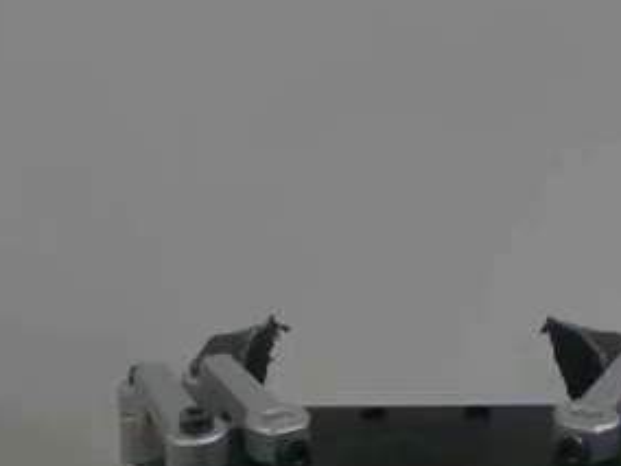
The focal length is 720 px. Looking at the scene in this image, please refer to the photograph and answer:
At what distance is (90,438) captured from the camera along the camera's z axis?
730 millimetres

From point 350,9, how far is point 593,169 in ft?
0.847

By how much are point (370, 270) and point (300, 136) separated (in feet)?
0.452

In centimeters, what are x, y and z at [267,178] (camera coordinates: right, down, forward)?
(-3.7, -5.0, 65.3)

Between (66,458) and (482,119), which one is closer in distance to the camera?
(482,119)

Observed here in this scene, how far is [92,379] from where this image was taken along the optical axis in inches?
28.15

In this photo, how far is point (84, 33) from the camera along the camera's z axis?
0.637m

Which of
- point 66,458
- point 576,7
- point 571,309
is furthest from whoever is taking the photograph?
point 66,458

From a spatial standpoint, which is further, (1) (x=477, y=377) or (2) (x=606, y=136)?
(1) (x=477, y=377)

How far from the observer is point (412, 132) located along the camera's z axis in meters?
0.631

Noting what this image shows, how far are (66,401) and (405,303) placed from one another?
33.7 cm

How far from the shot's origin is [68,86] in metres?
0.649

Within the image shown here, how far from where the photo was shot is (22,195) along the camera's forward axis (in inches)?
26.63

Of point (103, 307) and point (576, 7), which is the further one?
point (103, 307)

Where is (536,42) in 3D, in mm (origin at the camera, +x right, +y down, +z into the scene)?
(197, -165, 603)

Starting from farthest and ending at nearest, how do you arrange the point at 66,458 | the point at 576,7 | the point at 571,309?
the point at 66,458 > the point at 571,309 > the point at 576,7

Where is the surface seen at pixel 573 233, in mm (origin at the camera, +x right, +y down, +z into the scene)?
(241, 0, 641)

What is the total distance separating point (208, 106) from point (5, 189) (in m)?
0.202

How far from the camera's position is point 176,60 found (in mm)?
635

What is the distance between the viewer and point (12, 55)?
647mm

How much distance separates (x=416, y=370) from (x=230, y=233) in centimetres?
21.7

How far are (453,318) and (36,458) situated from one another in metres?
0.427

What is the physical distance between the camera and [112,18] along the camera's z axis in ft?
2.071
